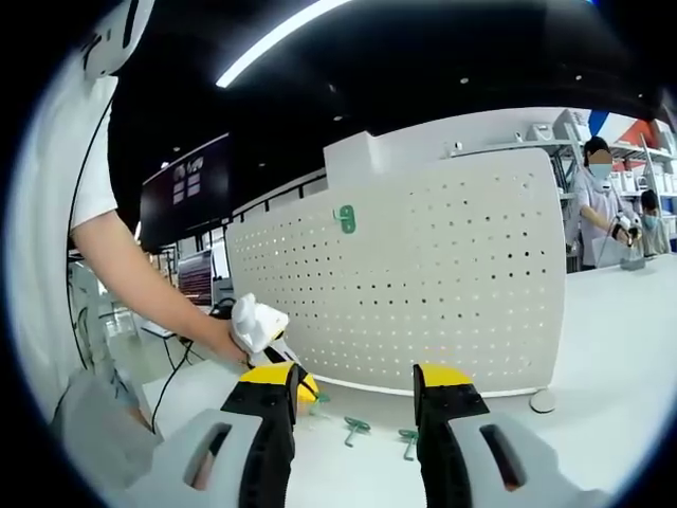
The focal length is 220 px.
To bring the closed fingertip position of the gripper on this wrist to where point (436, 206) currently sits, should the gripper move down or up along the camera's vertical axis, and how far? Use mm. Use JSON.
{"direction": "up", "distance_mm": 128}

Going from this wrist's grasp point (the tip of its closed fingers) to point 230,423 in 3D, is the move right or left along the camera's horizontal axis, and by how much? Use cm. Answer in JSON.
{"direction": "left", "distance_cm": 5.1}

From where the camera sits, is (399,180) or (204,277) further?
(204,277)

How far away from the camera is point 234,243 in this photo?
524mm

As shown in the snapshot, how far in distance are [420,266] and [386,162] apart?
2.87 m

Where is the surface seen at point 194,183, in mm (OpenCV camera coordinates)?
(-596, -290, 659)

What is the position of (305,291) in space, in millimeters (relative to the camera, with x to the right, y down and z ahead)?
(-88, 60, 418)

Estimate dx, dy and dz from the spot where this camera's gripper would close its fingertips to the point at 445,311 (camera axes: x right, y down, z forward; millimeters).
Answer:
(124, 18, 167)

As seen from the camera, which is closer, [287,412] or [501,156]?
[287,412]

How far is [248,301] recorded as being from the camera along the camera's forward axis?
278mm

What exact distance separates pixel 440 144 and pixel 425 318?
110.05 inches

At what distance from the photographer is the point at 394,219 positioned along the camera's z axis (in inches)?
12.48

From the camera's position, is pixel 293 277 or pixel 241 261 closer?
pixel 293 277

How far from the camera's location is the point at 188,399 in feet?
1.07

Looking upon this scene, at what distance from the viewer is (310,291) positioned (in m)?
0.41

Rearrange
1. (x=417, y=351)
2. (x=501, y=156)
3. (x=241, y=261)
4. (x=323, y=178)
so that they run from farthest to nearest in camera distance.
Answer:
(x=323, y=178)
(x=241, y=261)
(x=417, y=351)
(x=501, y=156)

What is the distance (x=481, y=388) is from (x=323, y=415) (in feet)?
0.88

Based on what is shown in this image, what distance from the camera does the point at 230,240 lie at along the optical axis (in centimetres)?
53.6

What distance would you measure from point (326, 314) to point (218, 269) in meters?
5.71

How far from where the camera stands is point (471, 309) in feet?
0.91

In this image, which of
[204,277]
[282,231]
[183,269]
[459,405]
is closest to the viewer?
[459,405]

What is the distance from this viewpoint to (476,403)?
2.43 inches

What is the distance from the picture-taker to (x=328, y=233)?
0.38 meters

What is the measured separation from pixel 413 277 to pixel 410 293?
2.4 cm

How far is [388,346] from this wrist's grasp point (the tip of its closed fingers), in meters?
0.24

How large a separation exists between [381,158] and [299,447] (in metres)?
3.13

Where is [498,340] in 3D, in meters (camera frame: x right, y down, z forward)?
(0.213, 0.116, 0.257)
